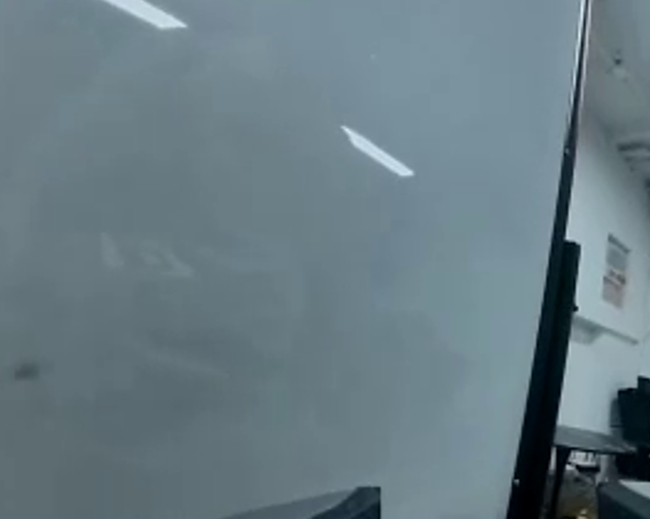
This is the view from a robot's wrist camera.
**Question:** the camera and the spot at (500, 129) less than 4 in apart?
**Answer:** no

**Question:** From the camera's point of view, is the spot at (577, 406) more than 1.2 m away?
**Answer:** yes

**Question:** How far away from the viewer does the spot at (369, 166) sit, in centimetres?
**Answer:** The depth is 21 cm.

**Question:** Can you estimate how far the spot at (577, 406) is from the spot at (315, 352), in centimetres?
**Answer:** Approximately 285 cm.

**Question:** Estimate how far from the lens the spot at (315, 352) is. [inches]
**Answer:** Estimated at 8 in.

